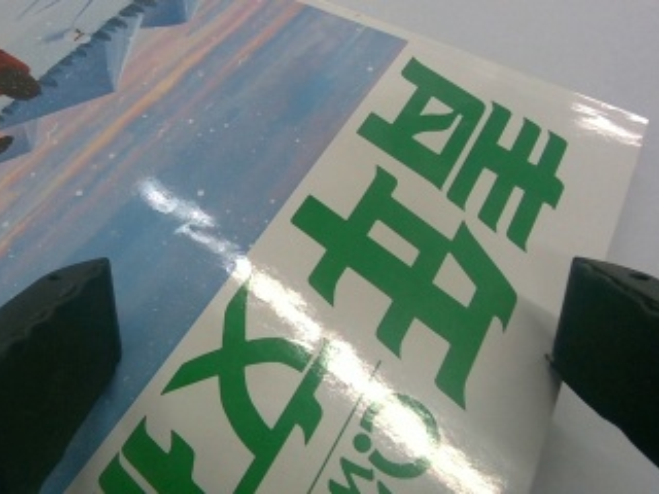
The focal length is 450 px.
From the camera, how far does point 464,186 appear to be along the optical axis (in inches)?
4.68

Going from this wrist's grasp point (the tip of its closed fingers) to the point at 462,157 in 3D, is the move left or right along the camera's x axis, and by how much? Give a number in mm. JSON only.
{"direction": "right", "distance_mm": 35}

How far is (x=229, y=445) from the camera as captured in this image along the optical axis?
0.285ft

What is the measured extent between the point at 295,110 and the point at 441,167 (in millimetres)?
44

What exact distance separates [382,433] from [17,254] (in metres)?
0.095

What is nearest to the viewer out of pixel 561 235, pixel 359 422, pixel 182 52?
pixel 359 422

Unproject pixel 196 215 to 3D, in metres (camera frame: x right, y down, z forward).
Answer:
(-0.034, -0.008, 0.111)

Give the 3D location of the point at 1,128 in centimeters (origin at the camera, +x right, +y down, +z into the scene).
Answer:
(-9.6, -3.5, 12.2)

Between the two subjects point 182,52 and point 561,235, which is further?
point 182,52

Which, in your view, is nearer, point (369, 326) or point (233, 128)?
point (369, 326)

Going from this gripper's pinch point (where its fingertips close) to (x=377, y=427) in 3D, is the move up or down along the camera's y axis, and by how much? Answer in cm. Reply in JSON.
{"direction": "down", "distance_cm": 3.0}

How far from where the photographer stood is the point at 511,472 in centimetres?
8.7

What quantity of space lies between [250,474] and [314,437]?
0.046 feet

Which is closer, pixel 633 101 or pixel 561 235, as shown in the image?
pixel 561 235

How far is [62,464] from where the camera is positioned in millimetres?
84

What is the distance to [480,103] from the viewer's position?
13.4 cm

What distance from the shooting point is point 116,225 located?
0.358 feet

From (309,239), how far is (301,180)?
18mm

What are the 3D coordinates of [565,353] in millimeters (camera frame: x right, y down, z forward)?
(44, 20, 87)

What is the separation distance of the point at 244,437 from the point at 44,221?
0.075m

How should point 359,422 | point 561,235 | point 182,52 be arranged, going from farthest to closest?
point 182,52 > point 561,235 > point 359,422

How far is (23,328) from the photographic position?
0.194 feet

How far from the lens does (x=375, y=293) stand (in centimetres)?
10.3

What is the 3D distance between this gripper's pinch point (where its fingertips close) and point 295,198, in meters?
0.021

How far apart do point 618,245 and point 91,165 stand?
149 mm

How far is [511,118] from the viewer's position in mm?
132

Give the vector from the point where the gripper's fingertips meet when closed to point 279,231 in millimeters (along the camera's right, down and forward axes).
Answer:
(-13, -10, -3)
